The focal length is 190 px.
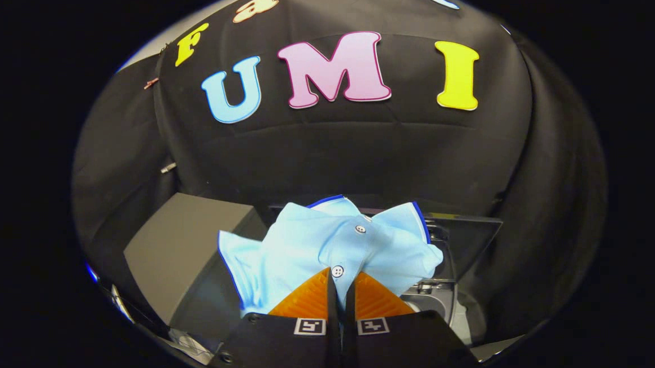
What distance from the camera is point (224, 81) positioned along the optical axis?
59.4cm

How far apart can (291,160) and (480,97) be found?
0.81 metres

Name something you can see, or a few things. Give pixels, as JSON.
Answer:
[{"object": "washing machine", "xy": [451, 251]}, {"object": "pale blue shirt", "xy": [321, 248]}]

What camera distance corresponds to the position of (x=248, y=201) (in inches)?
40.52

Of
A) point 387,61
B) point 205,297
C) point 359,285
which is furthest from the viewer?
point 387,61

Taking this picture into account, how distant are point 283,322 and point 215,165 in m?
1.07

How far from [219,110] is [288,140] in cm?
39.9

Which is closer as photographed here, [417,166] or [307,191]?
[417,166]

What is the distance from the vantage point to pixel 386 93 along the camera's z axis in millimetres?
523

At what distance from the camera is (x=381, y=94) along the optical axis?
1.735ft

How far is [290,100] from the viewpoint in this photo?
2.041 feet

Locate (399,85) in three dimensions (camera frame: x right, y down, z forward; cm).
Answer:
(22.2, -37.5, 49.1)

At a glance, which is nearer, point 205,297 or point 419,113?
point 205,297

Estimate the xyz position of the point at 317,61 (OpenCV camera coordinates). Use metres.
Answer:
(-0.045, -0.486, 0.501)

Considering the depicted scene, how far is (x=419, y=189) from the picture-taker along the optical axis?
71.0 centimetres

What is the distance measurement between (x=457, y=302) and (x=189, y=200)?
713 millimetres

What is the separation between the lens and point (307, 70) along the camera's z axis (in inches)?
21.02

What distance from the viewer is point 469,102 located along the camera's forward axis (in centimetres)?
43.6
